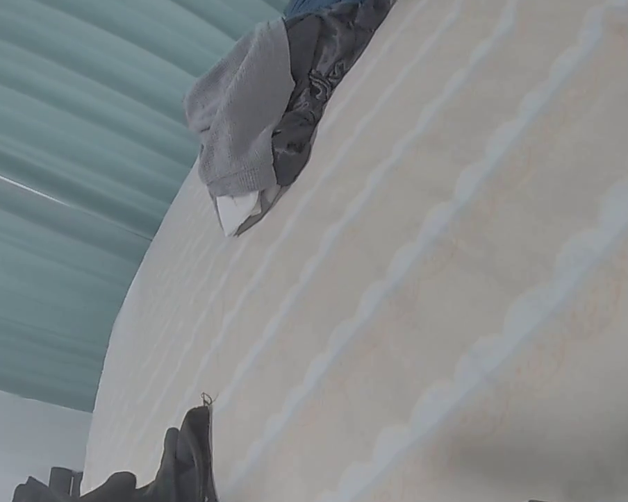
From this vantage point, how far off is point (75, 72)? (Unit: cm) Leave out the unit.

132.4

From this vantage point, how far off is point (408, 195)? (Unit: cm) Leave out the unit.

21.6

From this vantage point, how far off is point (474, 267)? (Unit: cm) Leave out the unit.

15.5

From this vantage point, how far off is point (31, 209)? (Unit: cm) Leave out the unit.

155.9

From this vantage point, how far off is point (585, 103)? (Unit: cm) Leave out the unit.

14.1

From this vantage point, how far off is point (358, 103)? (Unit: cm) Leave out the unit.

34.0

